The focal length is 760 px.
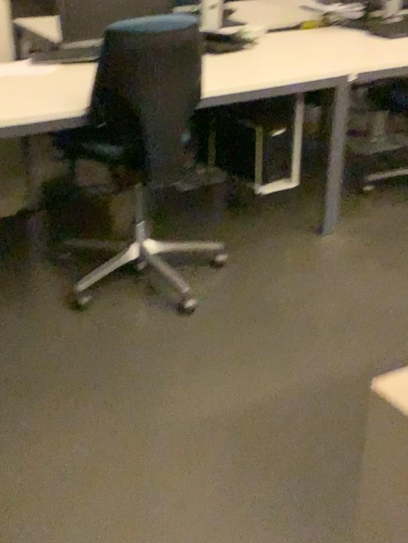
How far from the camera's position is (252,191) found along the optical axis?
11.4 feet

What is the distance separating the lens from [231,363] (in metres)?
2.47

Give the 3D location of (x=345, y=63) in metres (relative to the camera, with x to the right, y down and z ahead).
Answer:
(0.59, -0.86, 3.11)

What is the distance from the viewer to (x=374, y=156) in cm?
410

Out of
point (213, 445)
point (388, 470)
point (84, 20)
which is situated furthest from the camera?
point (84, 20)

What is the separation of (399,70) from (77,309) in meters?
1.66

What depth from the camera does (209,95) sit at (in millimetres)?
2796

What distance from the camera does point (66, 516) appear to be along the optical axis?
6.18ft

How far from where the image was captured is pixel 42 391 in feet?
7.63

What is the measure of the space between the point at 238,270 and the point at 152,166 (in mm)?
654

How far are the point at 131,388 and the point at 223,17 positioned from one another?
2.15 meters

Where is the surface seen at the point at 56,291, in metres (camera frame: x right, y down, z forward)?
(-0.56, 0.08, 2.87)

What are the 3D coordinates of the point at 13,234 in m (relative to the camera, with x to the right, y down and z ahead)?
(-0.84, -0.16, 3.31)

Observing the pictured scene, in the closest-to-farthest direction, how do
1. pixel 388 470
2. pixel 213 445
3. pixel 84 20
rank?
pixel 388 470 → pixel 213 445 → pixel 84 20

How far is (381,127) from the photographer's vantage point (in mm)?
4311

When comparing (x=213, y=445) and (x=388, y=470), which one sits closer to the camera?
(x=388, y=470)

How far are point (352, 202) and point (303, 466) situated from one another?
74.0 inches

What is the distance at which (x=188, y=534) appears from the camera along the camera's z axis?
1845 mm

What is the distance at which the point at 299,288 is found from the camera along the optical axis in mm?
2916

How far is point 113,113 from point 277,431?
1.18 metres

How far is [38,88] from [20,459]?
1.38 meters
